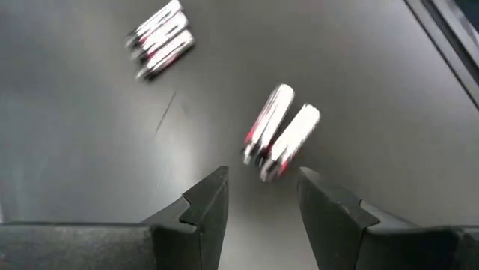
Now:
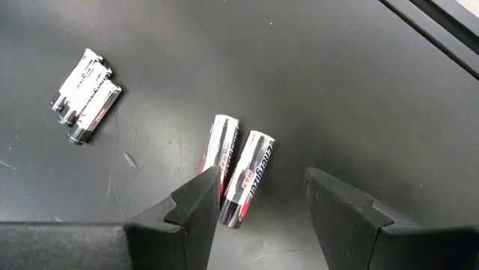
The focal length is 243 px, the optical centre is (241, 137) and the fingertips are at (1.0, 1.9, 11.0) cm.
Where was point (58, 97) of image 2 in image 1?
[133, 36]
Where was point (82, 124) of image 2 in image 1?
[150, 64]
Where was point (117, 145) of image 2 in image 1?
[176, 90]
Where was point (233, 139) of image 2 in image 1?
[286, 108]
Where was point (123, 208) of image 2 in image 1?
[168, 146]
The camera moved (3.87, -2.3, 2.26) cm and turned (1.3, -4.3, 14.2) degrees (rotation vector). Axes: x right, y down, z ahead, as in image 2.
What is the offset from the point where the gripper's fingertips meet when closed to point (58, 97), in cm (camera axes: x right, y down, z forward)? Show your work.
In image 1: (133, 36)
Lens distortion: small
Corrected for the turn = (133, 36) rotated by (-1.3, 4.3, -14.2) degrees = (135, 72)
Shift in x = 135 - 58 = 77 px
Pixels from centre = 135 - 241 = -106 px
Depth = (focal length × move right - pixels from centre × move ahead) / shift = (243 × 3.87 - (-106) × 2.26) / 77 = (940.41 - (-239.56)) / 77 = 1179.97 / 77 = 15.3 cm
Right of the camera ≈ -11.7 cm
Down from the camera ≈ -2.6 cm
From the fingertips = (right, down, depth) - fingertips = (-11.7, -2.6, 15.3) - (1.0, 1.9, 11.0) = (-12.7, -4.5, 4.3) cm
Between the fingers? no
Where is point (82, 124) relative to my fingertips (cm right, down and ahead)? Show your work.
In image 1: (150, 64)
Lens distortion: small
Corrected for the turn = (150, 64) rotated by (-1.3, 4.3, -14.2) degrees = (157, 93)
Shift in x = 157 - 82 = 75 px
Pixels from centre = 157 - 241 = -84 px
Depth = (focal length × move right - pixels from centre × move ahead) / shift = (243 × 3.87 - (-84) × 2.26) / 75 = (940.41 - (-189.84)) / 75 = 1130.25 / 75 = 15.1 cm
Right of the camera ≈ -10.0 cm
Down from the camera ≈ -0.9 cm
From the fingertips = (right, down, depth) - fingertips = (-10.0, -0.9, 15.1) - (1.0, 1.9, 11.0) = (-11.0, -2.8, 4.1) cm
Between the fingers? no
